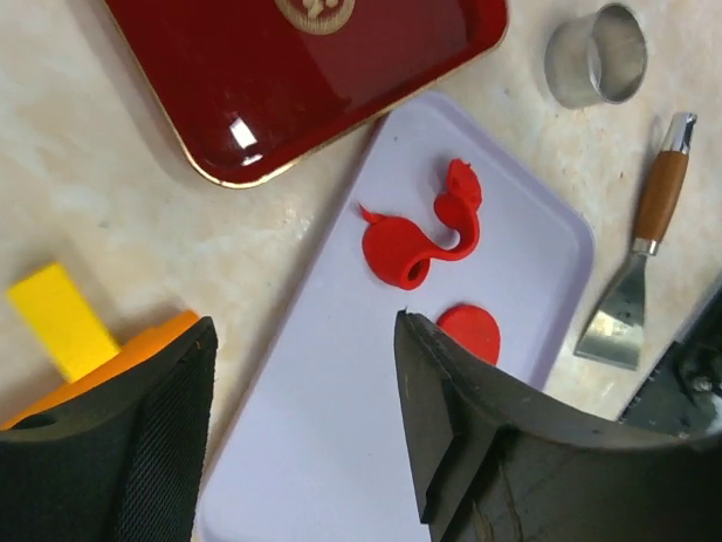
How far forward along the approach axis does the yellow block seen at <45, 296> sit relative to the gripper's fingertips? Around 1.9 in to go.
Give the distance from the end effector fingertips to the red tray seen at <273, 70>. 7.2 in, roughly.
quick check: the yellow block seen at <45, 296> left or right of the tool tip Confirmed: left.
